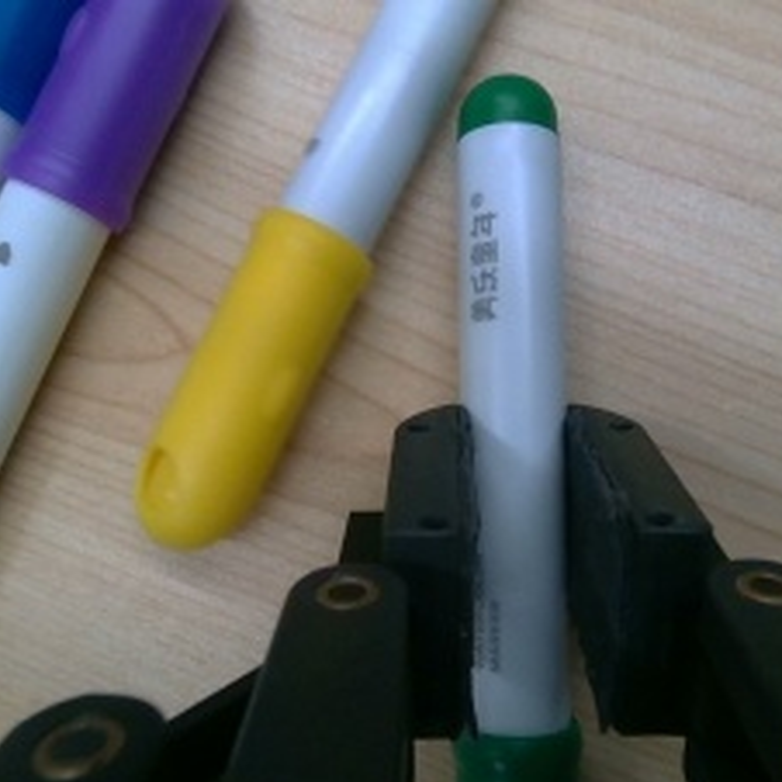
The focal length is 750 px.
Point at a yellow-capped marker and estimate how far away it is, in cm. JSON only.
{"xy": [275, 326], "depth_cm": 10.1}
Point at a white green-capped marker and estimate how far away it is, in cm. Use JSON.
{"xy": [513, 326], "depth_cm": 8.7}
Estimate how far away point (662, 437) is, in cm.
11.4
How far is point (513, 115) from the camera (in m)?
0.089
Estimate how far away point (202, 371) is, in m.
0.101
